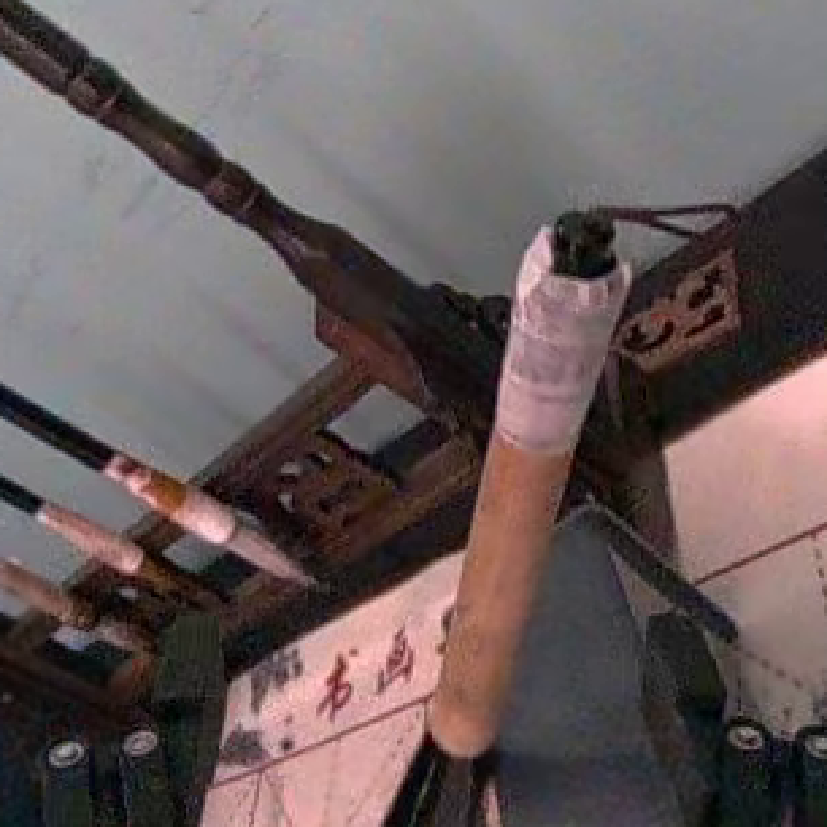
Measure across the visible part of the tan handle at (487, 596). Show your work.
Physical size ≈ 1.2 cm
Endpoints: (460, 589), (530, 608)
Size in the image = sqrt((530 - 460)^2 + (608 - 589)^2) = 73 px
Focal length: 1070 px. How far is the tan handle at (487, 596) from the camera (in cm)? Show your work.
Distance from the camera = focal length * physical size / size in the image = 1070 * 1.2 / 73 = 17.6 cm
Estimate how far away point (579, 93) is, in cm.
36.3
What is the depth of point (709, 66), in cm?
34.9
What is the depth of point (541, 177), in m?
0.39
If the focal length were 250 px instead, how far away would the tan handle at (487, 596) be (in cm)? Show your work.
Distance from the camera = focal length * physical size / size in the image = 250 * 1.2 / 73 = 4.1 cm
